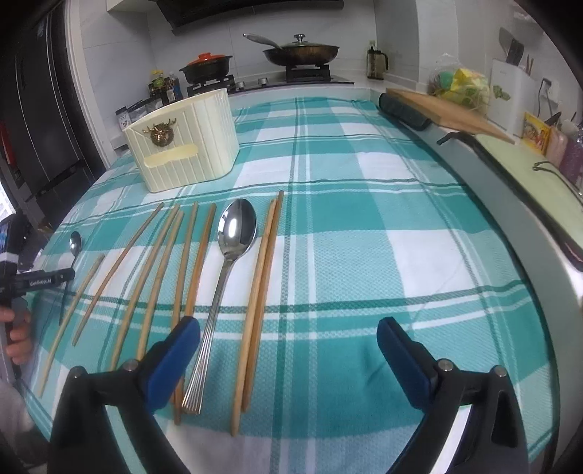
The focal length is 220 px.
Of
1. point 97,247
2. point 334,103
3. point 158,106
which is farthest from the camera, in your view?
point 158,106

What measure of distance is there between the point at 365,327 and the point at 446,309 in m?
0.071

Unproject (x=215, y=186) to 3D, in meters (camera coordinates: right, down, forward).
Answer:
(-0.102, -0.093, 0.295)

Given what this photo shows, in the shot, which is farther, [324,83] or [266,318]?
[324,83]

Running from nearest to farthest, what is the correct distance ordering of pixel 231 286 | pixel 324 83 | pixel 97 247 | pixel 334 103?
pixel 231 286, pixel 97 247, pixel 334 103, pixel 324 83

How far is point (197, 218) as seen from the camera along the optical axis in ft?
0.812

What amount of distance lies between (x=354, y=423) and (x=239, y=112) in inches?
29.18

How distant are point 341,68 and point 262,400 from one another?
1.341m

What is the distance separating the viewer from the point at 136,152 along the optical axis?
0.253 m

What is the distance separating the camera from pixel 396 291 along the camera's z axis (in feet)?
0.523

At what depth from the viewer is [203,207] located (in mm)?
261

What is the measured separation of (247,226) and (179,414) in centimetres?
16.9

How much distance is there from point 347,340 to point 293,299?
0.167 feet

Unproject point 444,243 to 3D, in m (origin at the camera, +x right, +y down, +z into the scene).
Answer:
(0.155, -0.008, 0.182)

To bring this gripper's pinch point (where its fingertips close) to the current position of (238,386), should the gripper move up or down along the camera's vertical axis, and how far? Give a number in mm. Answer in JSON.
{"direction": "down", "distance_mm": 50}

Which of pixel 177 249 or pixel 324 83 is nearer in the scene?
pixel 177 249

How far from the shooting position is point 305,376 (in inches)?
5.04

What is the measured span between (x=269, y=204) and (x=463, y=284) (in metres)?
0.217

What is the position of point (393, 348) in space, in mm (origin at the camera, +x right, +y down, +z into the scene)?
(50, 46, 91)

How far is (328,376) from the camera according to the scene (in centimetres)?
12.6

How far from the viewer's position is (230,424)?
0.354 feet

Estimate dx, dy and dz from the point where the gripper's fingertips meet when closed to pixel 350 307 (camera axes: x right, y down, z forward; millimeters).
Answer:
(45, 4, 28)

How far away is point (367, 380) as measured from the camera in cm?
12.0

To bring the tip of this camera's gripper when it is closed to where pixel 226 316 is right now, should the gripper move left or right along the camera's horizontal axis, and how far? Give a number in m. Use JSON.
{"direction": "left", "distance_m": 0.049}

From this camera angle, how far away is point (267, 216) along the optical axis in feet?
0.759

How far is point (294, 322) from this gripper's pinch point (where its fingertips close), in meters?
0.029

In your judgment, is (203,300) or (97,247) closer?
(203,300)
